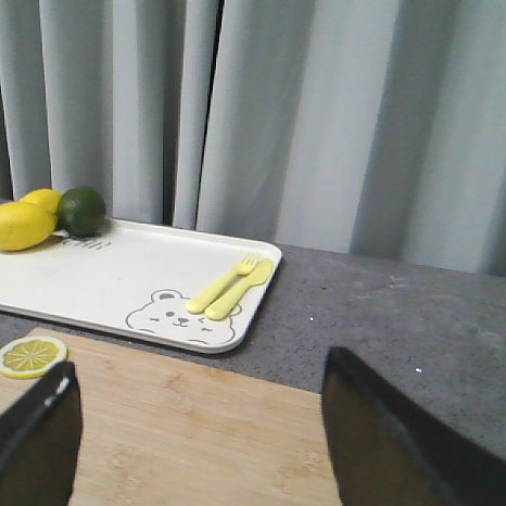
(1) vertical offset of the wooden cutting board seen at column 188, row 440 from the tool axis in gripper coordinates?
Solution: Down: 19.2 cm.
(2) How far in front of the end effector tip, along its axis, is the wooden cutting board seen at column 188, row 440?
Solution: 21.3 cm.
